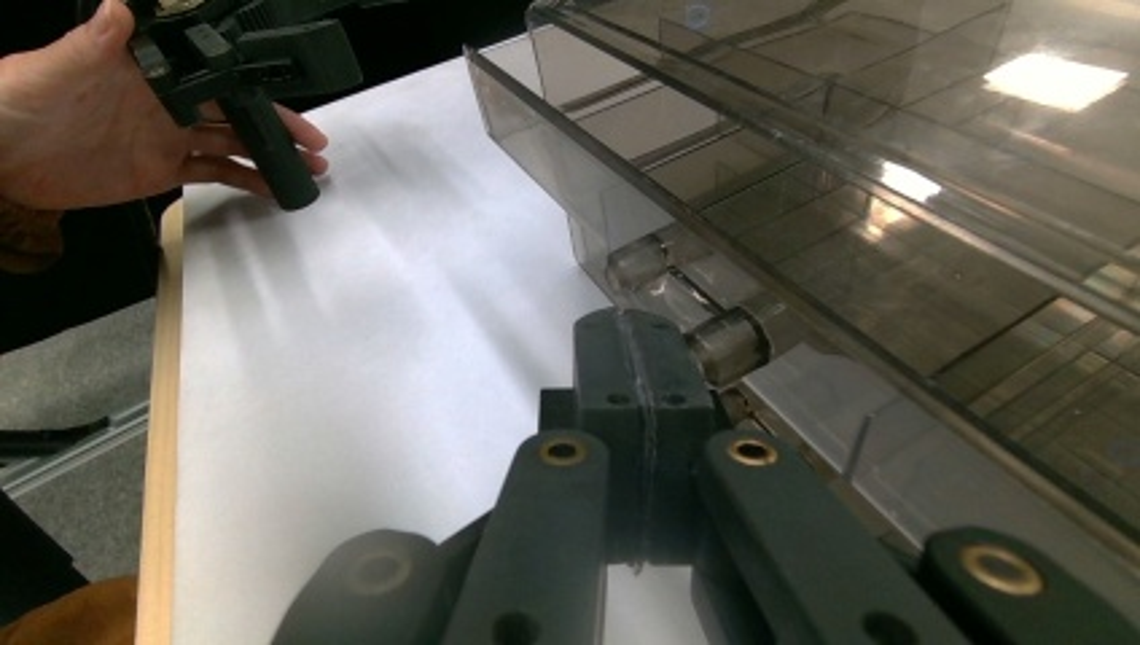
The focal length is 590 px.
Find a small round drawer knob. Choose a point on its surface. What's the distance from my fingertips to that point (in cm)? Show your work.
Where the fingertips would meet: pixel (615, 356), depth ≈ 11.2 cm
Small round drawer knob: pixel (727, 345), depth ≈ 9.4 cm
Ahead = object depth - fingertip depth = 9.4 - 11.2 = -1.8 cm
Right of the fingertips ≈ 1.7 cm
Down from the fingertips ≈ -0.3 cm
Straight-line distance = √(ahead² + right² + down²) = √((-1.8)² + 1.7² + (-0.3)²) = 2.5 cm
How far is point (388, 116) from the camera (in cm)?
39.9
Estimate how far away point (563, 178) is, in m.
0.16
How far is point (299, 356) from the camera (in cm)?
24.7
